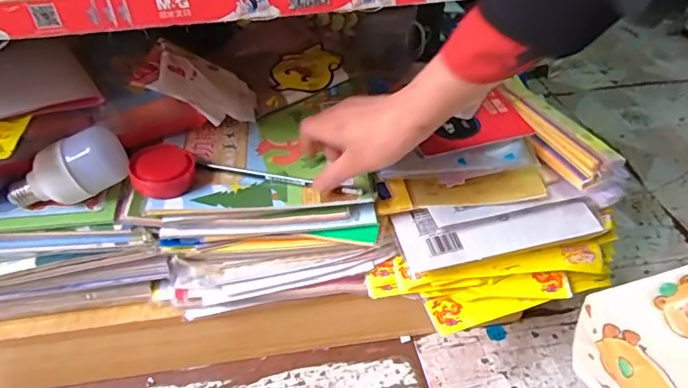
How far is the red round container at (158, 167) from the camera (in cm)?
49.2
